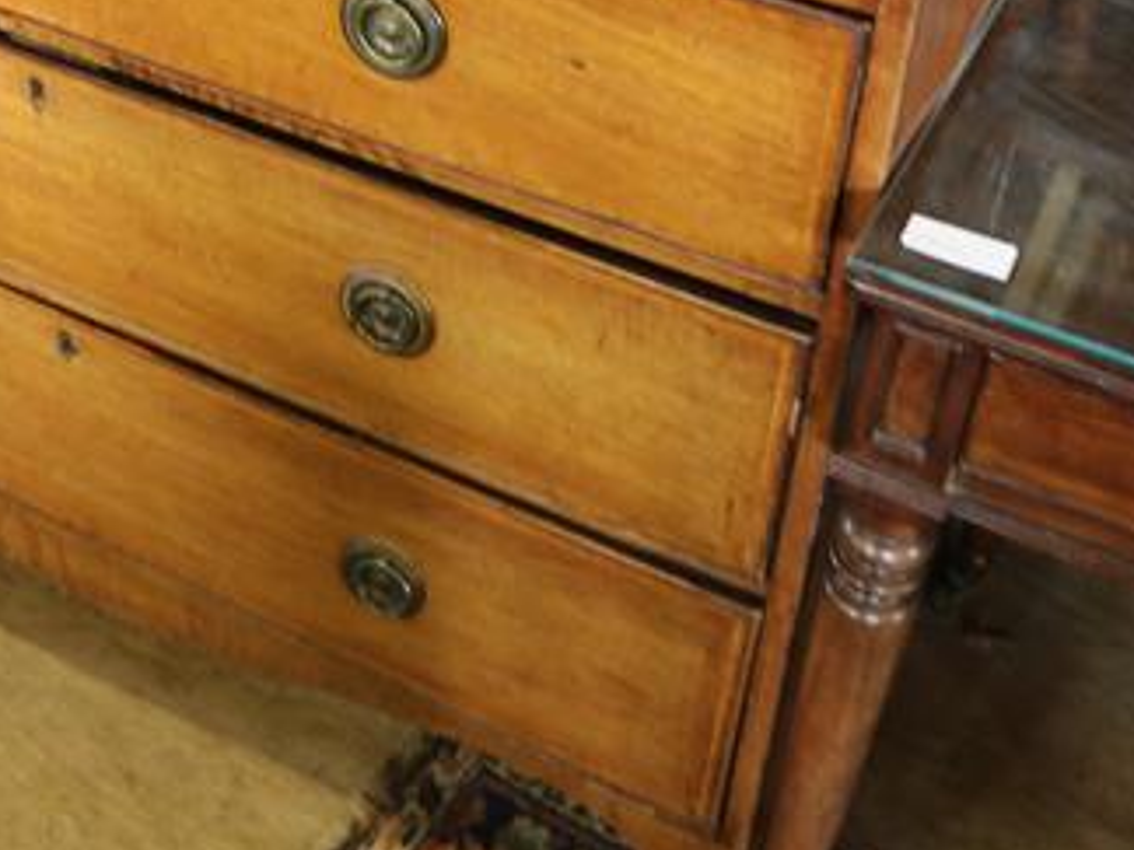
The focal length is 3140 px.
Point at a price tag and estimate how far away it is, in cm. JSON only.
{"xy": [960, 246], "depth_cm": 170.0}
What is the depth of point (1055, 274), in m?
1.686
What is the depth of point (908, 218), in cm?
171.4
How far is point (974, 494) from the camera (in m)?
1.739
